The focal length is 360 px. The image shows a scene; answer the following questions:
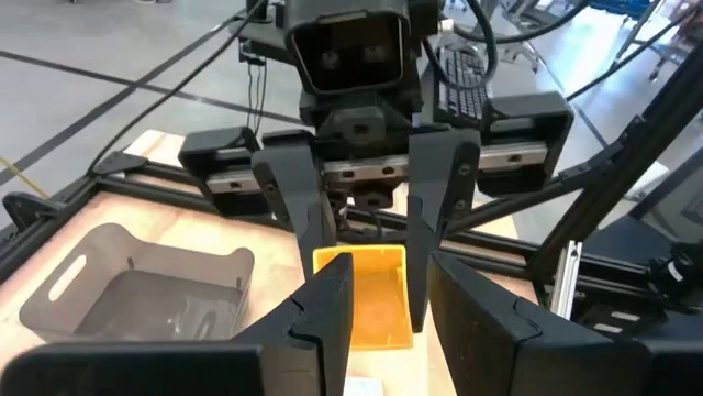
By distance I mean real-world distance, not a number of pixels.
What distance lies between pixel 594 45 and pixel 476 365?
5.417 m

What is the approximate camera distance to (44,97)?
208.5 cm

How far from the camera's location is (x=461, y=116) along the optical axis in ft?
2.491

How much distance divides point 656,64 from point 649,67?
6.69 inches

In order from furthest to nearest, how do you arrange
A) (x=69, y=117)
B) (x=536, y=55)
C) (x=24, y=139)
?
1. (x=536, y=55)
2. (x=69, y=117)
3. (x=24, y=139)

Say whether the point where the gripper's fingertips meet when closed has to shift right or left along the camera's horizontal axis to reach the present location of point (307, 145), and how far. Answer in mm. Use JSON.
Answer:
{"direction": "left", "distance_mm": 31}

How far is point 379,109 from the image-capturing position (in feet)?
0.547

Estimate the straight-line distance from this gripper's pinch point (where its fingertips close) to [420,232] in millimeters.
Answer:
38

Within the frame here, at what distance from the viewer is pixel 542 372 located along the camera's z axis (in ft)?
0.166

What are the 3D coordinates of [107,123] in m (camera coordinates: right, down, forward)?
(-1.415, -0.445, 2.013)

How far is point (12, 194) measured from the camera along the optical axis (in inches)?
18.94

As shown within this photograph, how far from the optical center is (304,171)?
15.9 cm

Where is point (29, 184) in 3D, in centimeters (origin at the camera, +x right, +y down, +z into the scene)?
(-146.1, -7.8, 157.8)

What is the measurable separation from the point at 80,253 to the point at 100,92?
2.341 meters

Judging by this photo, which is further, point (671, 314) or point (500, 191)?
point (671, 314)

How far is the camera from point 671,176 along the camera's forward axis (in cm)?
114.5

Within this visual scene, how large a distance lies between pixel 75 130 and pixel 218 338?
2100 millimetres

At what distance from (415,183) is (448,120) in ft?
2.178

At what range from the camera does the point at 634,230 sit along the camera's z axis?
1190mm

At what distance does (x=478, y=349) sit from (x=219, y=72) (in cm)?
299.0

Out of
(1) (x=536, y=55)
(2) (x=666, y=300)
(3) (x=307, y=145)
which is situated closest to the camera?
(3) (x=307, y=145)

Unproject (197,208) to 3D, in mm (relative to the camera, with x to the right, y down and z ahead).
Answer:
(-250, 11, 564)

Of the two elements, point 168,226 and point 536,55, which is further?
point 536,55

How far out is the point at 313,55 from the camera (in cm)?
15.2

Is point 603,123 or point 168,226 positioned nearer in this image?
point 168,226

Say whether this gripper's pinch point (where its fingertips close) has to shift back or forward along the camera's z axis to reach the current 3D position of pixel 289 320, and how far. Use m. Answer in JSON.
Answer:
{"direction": "back", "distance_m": 0.045}

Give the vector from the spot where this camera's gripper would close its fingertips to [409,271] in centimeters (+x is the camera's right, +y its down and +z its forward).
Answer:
(1.1, 0.8, 2.8)
